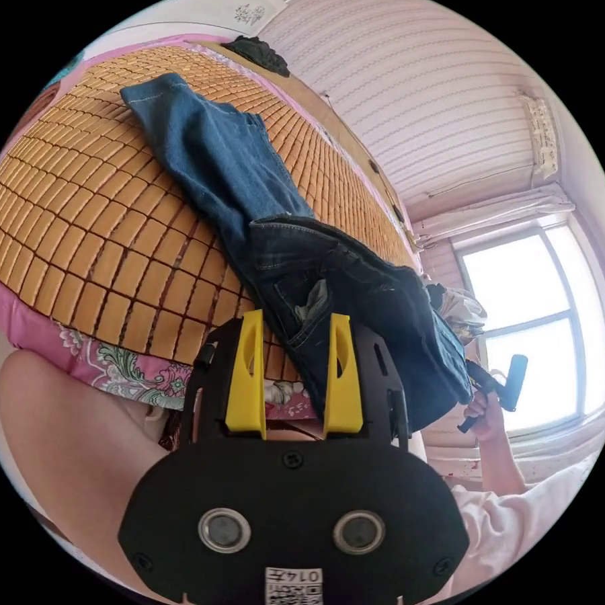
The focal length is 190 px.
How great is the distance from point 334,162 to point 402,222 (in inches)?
39.35

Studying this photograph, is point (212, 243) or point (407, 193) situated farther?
point (407, 193)

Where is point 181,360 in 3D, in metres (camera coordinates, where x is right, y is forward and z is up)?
(-0.112, 0.148, -0.053)

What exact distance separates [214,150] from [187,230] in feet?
0.361

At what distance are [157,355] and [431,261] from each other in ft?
8.634

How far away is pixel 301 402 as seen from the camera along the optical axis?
0.262 m

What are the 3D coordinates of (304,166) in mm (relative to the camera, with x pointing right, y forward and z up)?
(7, 415, 350)

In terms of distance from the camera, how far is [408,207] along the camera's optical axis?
2068 mm

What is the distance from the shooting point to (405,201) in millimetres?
2010

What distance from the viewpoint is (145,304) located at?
0.132 metres

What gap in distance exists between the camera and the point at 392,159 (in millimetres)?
1548

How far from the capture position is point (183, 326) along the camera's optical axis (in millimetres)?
155

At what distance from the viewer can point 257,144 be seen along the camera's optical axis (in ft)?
0.896

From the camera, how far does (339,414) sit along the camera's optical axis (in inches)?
2.48

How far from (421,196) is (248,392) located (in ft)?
8.931

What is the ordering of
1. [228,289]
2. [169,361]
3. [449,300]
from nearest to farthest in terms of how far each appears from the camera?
[169,361], [228,289], [449,300]

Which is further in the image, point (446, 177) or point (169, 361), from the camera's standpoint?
point (446, 177)

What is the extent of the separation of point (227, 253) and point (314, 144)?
588mm

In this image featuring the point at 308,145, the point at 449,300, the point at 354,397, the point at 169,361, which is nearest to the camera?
the point at 354,397

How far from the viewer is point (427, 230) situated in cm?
197.2

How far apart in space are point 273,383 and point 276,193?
27.0 cm

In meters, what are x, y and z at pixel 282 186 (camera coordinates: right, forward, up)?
(-0.031, 0.268, 0.184)
